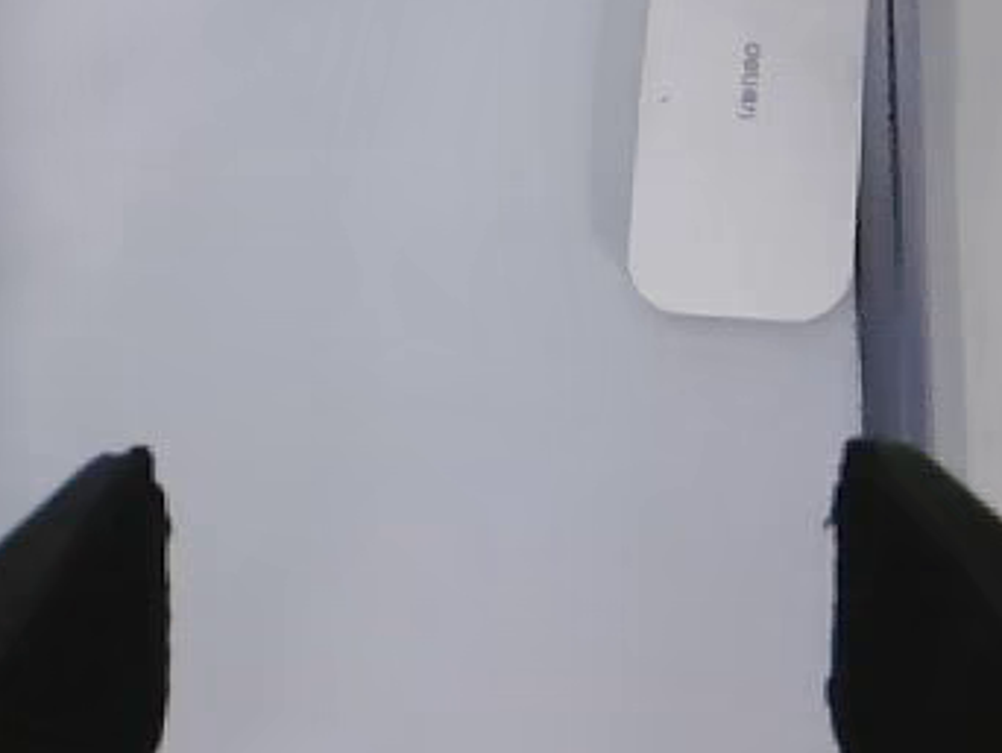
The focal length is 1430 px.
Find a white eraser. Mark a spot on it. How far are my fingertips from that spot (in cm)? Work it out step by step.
Where the fingertips would meet: pixel (491, 537), depth: about 12.1 cm
White eraser: pixel (748, 156), depth: about 39.8 cm
Forward = object depth - fingertip depth = 39.8 - 12.1 = 27.7 cm
Right of the fingertips: about 6.9 cm
Down from the fingertips: about -4.7 cm
Straight-line distance = sqrt(forward^2 + right^2 + down^2) = sqrt(27.7^2 + 6.9^2 + (-4.7)^2) = 28.9 cm
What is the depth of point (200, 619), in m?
0.42
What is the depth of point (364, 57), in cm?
46.1
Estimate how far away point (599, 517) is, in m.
0.41
